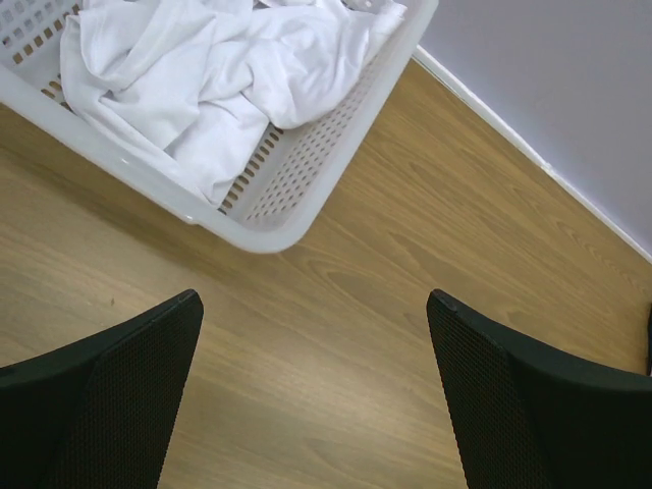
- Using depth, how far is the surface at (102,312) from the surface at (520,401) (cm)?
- 30.2 centimetres
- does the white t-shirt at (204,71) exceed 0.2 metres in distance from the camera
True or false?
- true
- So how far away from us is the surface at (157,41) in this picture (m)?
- 0.312 metres
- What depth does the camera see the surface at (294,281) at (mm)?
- 370 millimetres
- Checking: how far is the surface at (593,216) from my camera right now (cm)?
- 61.5 centimetres
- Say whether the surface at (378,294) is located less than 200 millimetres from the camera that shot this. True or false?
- false
